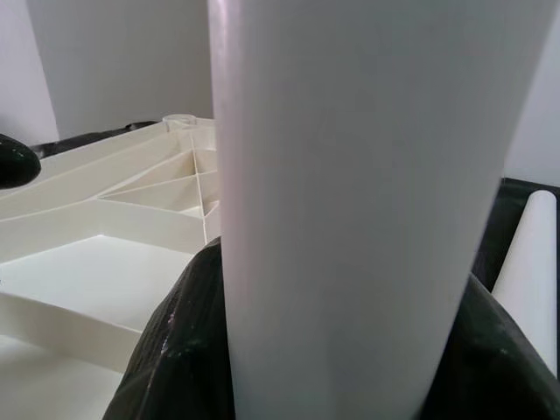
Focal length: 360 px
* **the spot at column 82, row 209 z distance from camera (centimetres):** 27.9
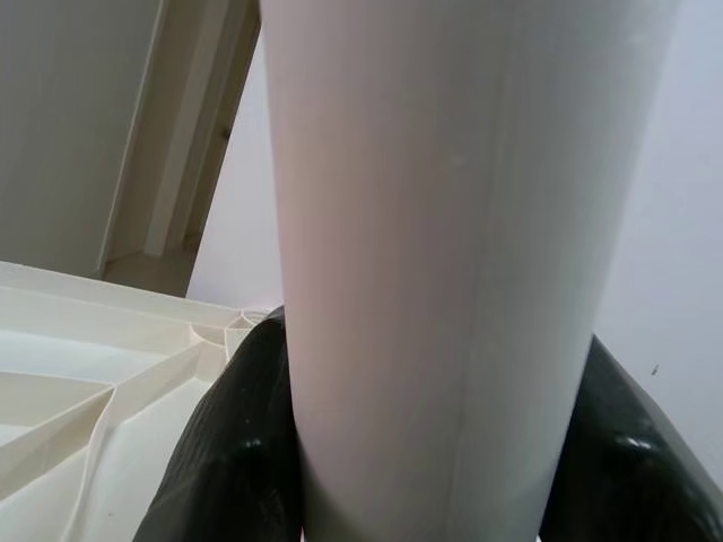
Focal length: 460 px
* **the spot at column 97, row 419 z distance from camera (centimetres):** 28.3
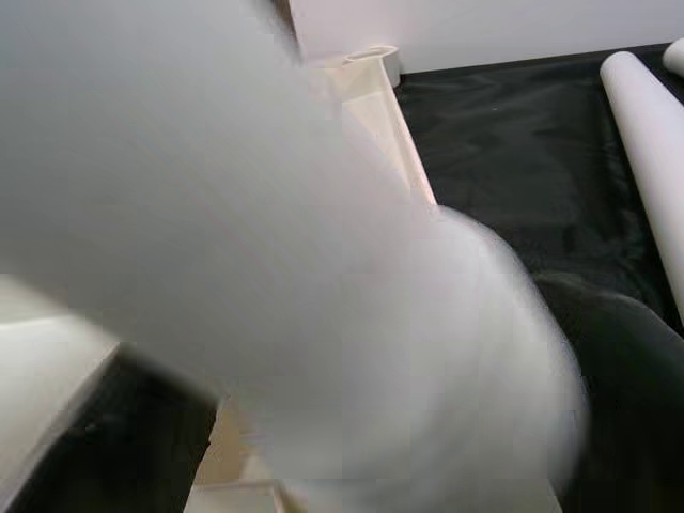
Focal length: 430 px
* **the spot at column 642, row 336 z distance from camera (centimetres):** 6.1
